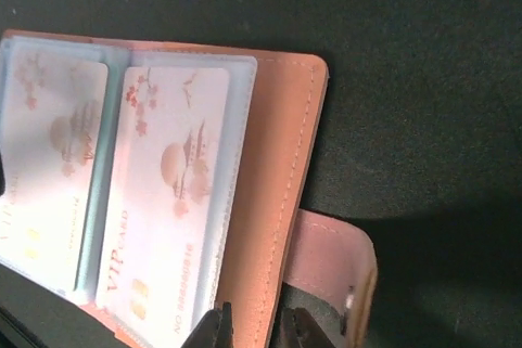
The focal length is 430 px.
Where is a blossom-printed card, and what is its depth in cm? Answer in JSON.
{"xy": [173, 106], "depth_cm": 12.8}
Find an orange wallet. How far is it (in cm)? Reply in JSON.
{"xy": [278, 244], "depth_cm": 11.7}
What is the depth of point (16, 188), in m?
0.172
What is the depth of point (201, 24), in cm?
13.9
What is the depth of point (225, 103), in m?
0.115
